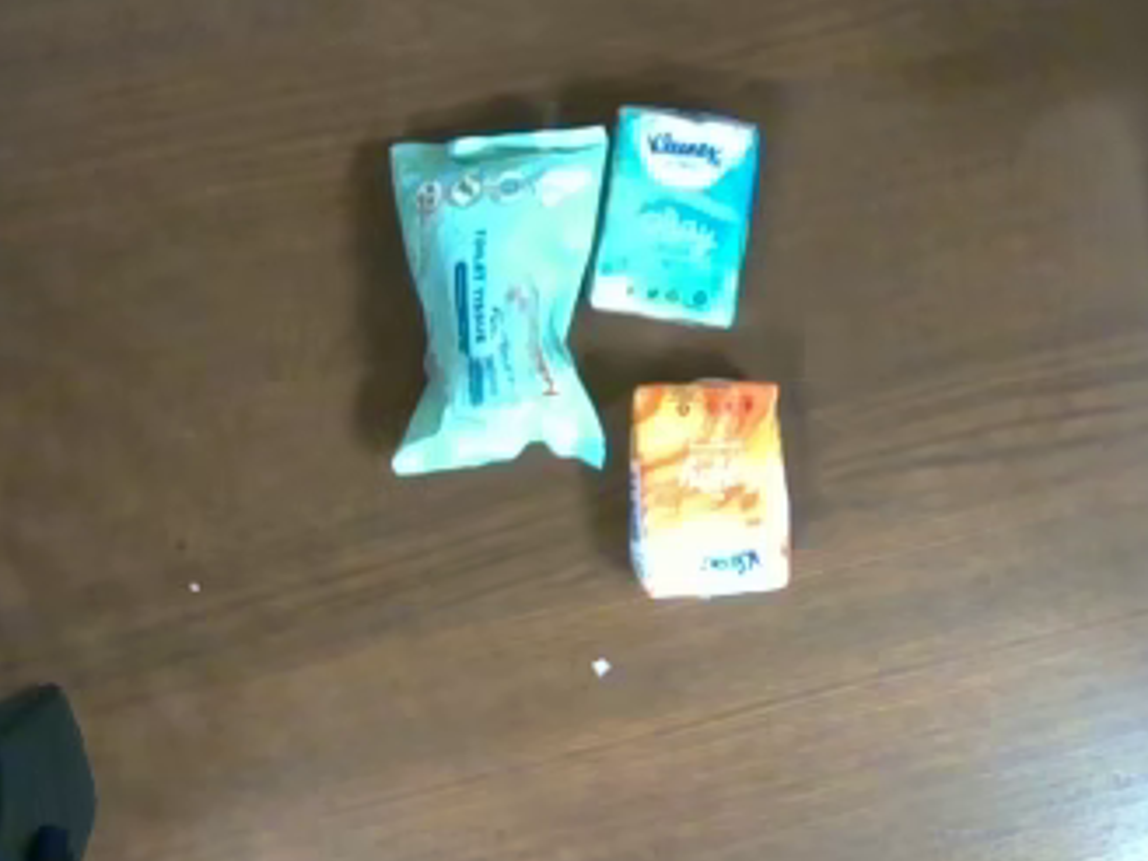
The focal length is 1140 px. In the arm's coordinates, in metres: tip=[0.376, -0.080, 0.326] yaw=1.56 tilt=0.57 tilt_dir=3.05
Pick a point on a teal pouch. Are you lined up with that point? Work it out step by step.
Teal pouch: at (495, 194)
Going straight down, the gripper lands at: (606, 529)
Offset right in the image: about -0.041 m
Offset up in the image: about 0.117 m
Image right, in the arm's axes = (cos(yaw), sin(yaw)) = (cos(1.56), sin(1.56)) = (0.011, 1.000)
Image up, in the arm's axes = (-sin(yaw), cos(yaw)) = (-1.000, 0.011)
Move = offset right * image right + offset up * image up = -0.041 * (0.011, 1.000) + 0.117 * (-1.000, 0.011) = (-0.117, -0.040) m
Target = tip + move = (0.376, -0.080) + (-0.117, -0.040) = (0.259, -0.120) m
Length of the move = sqrt((-0.117)^2 + (-0.040)^2) = 0.124 m
Lined up (within 0.02 m)? 0.124 >= 0.02, so no
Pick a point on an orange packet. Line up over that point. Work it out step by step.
Orange packet: at (712, 544)
Going straight down, the gripper lands at: (606, 529)
Offset right in the image: about 0.037 m
Offset up in the image: about -0.004 m
Image right, in the arm's axes = (cos(yaw), sin(yaw)) = (cos(1.56), sin(1.56)) = (0.011, 1.000)
Image up, in the arm's axes = (-sin(yaw), cos(yaw)) = (-1.000, 0.011)
Move = offset right * image right + offset up * image up = 0.037 * (0.011, 1.000) + (-0.004) * (-1.000, 0.011) = (0.004, 0.037) m
Target = tip + move = (0.376, -0.080) + (0.004, 0.037) = (0.380, -0.043) m
Length of the move = sqrt(0.004^2 + 0.037^2) = 0.037 m
Lined up before the move (within 0.02 m)? 0.037 >= 0.02, so no
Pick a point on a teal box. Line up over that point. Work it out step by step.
Teal box: at (680, 183)
Going straight down, the gripper lands at: (606, 529)
Offset right in the image: about 0.025 m
Offset up in the image: about 0.125 m
Image right, in the arm's axes = (cos(yaw), sin(yaw)) = (cos(1.56), sin(1.56)) = (0.011, 1.000)
Image up, in the arm's axes = (-sin(yaw), cos(yaw)) = (-1.000, 0.011)
Move = offset right * image right + offset up * image up = 0.025 * (0.011, 1.000) + 0.125 * (-1.000, 0.011) = (-0.125, 0.026) m
Target = tip + move = (0.376, -0.080) + (-0.125, 0.026) = (0.251, -0.054) m
Length of the move = sqrt((-0.125)^2 + 0.026^2) = 0.128 m
Lined up before the move (within 0.02 m)? 0.128 >= 0.02, so no
